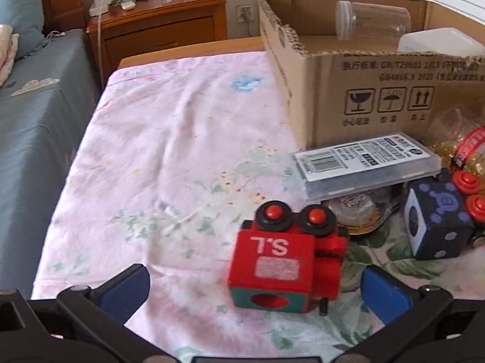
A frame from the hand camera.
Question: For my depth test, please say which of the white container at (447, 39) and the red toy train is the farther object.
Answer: white container

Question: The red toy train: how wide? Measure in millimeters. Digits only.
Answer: 48

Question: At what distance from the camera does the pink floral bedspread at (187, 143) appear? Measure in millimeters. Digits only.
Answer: 249

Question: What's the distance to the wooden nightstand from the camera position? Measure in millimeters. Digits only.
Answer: 947

